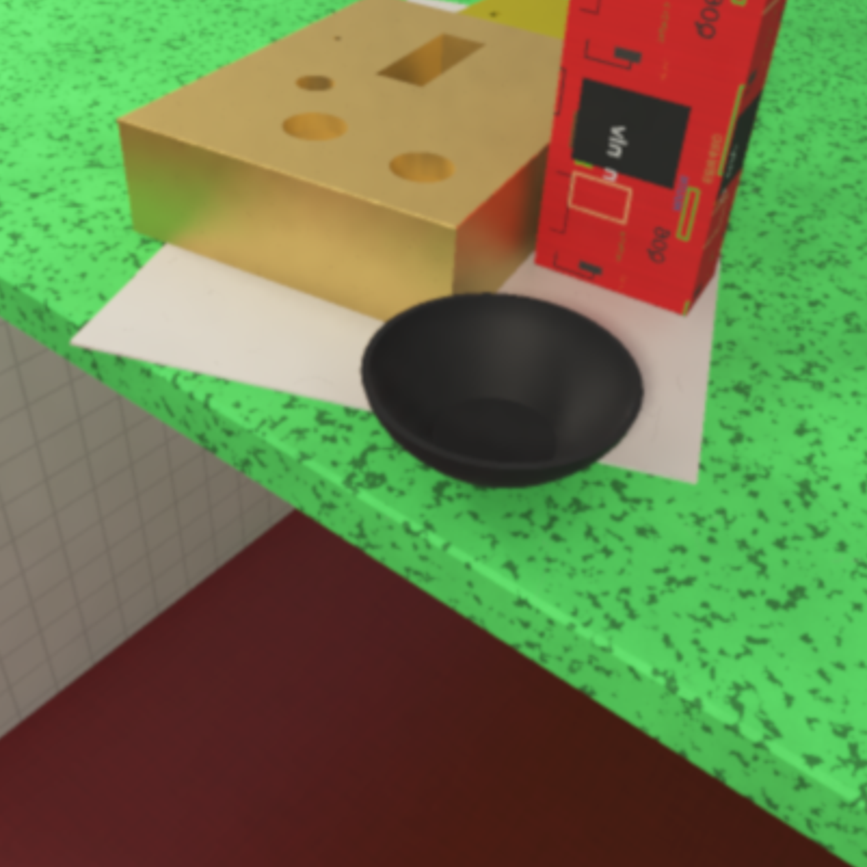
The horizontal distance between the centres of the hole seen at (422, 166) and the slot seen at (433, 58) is 11.9 cm.
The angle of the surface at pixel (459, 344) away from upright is 39°.
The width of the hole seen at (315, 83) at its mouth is 1.8 cm.
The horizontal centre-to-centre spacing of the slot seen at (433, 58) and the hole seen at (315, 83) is 6.8 cm.
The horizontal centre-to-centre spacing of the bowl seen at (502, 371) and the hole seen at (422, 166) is 11.2 cm.
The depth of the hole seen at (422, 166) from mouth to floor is 1.1 cm.
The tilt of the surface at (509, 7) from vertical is 90°.
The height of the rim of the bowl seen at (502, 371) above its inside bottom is 3.0 cm.
